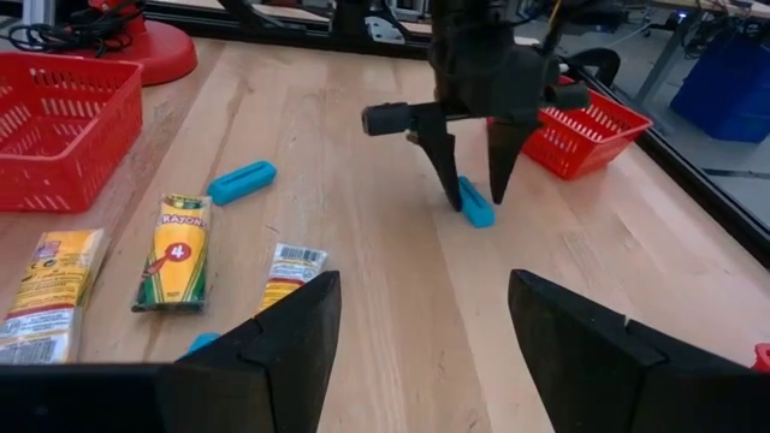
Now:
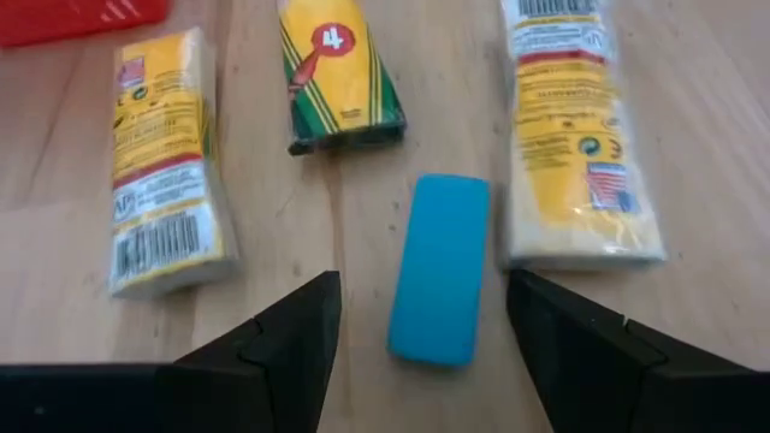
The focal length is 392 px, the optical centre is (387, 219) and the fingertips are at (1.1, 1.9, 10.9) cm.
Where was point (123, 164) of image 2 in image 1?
[20, 304]
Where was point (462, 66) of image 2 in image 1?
[255, 274]
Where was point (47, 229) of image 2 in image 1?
out of view
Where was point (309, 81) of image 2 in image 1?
[156, 272]
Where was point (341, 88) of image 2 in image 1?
[172, 279]
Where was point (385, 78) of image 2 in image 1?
[201, 277]
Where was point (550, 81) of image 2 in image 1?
[277, 293]
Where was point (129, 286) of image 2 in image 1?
out of view
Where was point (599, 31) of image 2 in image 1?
[313, 271]
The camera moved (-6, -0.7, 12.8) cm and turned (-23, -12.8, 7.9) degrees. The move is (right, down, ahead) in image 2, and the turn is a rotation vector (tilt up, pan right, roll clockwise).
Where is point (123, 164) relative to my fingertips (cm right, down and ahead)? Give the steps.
In image 1: (20, 304)
Lens distortion: too large to triangulate
Depth ~ 12.2 cm
Right of the camera = (x - centre x) * depth / focal length = (123 - 387) * 12.2 / 392 = -8.2 cm
Down from the camera = (y - centre y) * depth / focal length = (164 - 219) * 12.2 / 392 = -1.7 cm
Offset = (right, down, depth) - fingertips = (-8.2, -1.7, 12.2) - (1.1, 1.9, 10.9) = (-9.3, -3.6, 1.3) cm
Would the fingertips close on that exact spot? no
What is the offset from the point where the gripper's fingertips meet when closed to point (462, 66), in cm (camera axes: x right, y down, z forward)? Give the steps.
In image 1: (255, 274)
Lens distortion: small
With the camera's turn undone = (255, 274) rotated by (23, 12.8, -7.9) degrees = (344, 126)
Parallax in x = 344 - 462 = -118 px
Pixels from centre = 344 - 387 = -43 px
Depth = (focal length * move right - pixels from centre * move ahead) / parallax = (392 * (-6) - (-43) * 12.8) / (-118) = (-2352 - (-550.4)) / (-118) = -1801.6 / (-118) = 15.3 cm
Right of the camera = (x - centre x) * depth / focal length = (462 - 387) * 15.3 / 392 = 2.9 cm
Down from the camera = (y - centre y) * depth / focal length = (66 - 219) * 15.3 / 392 = -6.0 cm
Offset = (right, down, depth) - fingertips = (2.9, -6.0, 15.3) - (1.1, 1.9, 10.9) = (1.8, -7.9, 4.4) cm
Would the fingertips close on that exact spot? no
